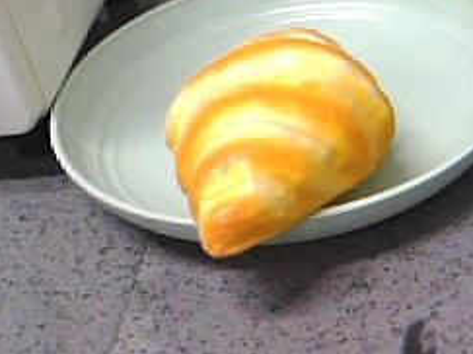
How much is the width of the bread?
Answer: 7.6 cm
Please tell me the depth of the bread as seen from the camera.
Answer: 31.5 cm
